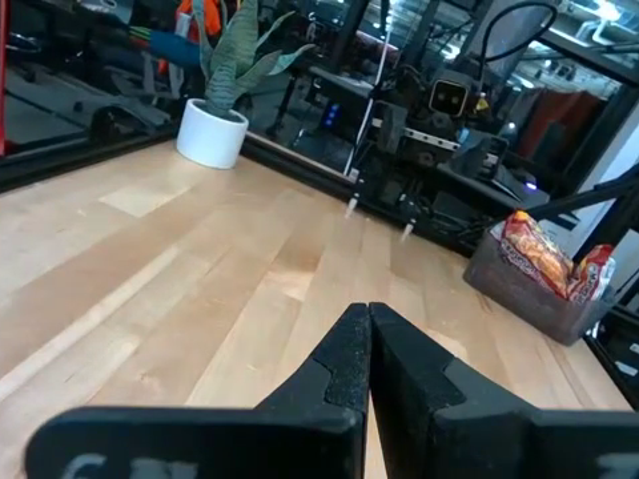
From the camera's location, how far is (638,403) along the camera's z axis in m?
0.524

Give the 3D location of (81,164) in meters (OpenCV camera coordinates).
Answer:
(-0.269, -0.085, 0.488)

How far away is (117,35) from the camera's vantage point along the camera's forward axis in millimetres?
1797

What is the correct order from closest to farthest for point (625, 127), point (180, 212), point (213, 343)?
point (213, 343) < point (180, 212) < point (625, 127)

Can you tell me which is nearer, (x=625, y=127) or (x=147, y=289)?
(x=147, y=289)

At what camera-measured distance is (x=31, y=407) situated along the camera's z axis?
0.755ft

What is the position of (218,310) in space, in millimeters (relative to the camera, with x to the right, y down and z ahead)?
(-85, 60, 365)

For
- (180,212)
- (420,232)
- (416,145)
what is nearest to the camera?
(180,212)

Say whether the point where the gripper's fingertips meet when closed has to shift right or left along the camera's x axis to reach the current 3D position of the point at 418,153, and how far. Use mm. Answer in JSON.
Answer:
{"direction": "right", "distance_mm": 128}

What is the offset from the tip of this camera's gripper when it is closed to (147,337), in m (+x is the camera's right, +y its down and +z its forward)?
(-0.135, 0.050, 0.198)

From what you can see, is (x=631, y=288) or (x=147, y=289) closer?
(x=147, y=289)

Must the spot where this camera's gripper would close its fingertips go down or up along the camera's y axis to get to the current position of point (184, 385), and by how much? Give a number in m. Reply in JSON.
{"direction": "down", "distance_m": 0.076}

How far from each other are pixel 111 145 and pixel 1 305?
1.026 feet

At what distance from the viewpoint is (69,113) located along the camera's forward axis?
2885 millimetres

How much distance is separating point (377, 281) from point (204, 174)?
0.942ft

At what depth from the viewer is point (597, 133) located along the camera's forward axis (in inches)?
126.90

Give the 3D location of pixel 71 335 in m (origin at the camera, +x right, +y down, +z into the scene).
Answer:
(-0.162, 0.063, 0.281)

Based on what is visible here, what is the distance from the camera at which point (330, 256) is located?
550 mm

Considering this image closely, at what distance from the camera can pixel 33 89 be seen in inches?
118.04

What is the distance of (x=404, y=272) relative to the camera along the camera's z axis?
59.9 cm

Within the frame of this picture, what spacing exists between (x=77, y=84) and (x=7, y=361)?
3.801 metres

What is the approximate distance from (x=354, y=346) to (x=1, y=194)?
425 millimetres

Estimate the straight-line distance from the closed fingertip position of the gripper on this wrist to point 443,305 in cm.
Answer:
47.9

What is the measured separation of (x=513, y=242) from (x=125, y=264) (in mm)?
508

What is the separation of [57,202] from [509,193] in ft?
3.440

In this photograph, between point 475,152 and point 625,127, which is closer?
point 475,152

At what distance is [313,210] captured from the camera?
667mm
